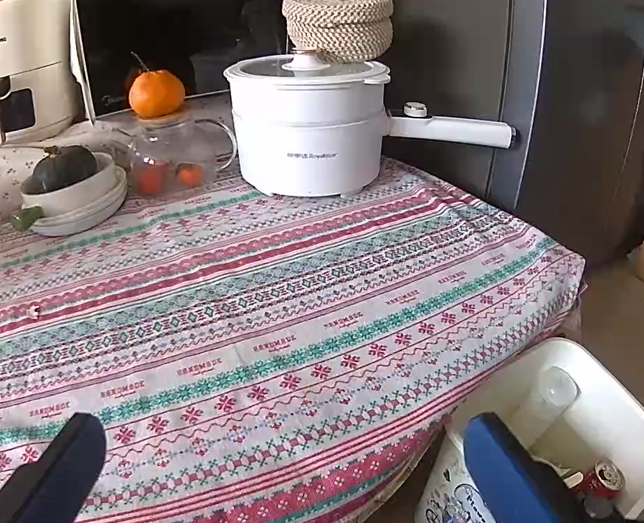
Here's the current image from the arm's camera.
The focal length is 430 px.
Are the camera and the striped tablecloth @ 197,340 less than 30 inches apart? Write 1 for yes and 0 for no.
1
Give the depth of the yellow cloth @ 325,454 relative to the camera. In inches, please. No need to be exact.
Not found.
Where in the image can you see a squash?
63,168
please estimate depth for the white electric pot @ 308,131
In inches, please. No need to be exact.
21
